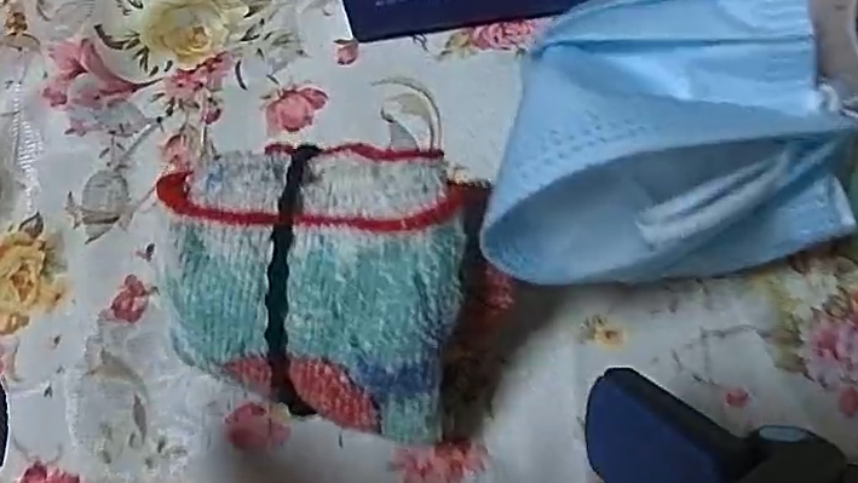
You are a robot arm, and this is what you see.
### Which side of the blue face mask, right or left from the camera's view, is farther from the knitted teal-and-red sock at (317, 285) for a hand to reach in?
right

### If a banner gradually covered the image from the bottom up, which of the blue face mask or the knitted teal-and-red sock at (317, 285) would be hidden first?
the knitted teal-and-red sock

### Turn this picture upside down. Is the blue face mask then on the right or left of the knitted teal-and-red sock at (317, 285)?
left

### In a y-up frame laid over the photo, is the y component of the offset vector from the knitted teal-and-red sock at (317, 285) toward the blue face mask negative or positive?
positive

